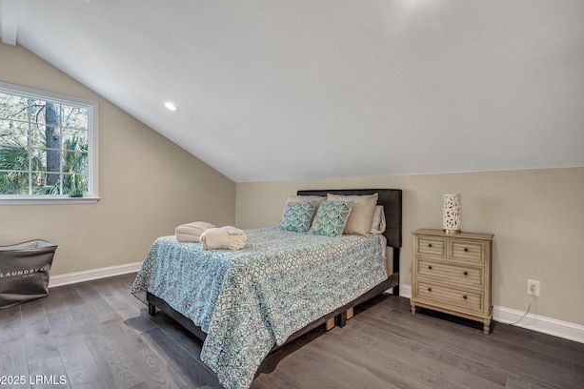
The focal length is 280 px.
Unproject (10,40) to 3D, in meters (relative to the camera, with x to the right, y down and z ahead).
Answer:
(-2.88, -1.58, 2.96)

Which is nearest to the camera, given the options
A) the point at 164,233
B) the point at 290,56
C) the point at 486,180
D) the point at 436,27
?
the point at 436,27

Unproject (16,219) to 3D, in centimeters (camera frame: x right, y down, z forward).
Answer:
(-294, 27, 307)

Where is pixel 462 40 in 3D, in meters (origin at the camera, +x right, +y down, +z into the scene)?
(0.96, -0.86, 1.59)

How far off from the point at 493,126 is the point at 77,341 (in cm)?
342

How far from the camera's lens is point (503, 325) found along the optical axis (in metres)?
2.34

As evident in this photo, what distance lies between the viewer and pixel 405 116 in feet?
7.51

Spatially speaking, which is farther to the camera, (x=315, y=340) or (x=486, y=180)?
(x=486, y=180)

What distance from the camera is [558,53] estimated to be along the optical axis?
151 cm

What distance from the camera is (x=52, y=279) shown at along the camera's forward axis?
3.23 m

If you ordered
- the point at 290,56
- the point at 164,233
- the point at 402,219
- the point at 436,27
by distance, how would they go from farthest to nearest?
1. the point at 164,233
2. the point at 402,219
3. the point at 290,56
4. the point at 436,27

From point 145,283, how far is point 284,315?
145 centimetres

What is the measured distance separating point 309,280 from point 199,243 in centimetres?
91

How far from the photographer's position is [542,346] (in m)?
2.00

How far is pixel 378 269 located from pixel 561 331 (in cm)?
139

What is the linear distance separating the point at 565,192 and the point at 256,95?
261 cm

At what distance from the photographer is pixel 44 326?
230 cm

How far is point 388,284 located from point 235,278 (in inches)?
71.8

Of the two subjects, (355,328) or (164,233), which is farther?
(164,233)

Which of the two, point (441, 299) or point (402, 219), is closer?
point (441, 299)

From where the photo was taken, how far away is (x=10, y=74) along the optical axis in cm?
305

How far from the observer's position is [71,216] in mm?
3426

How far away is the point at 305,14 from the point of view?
172cm
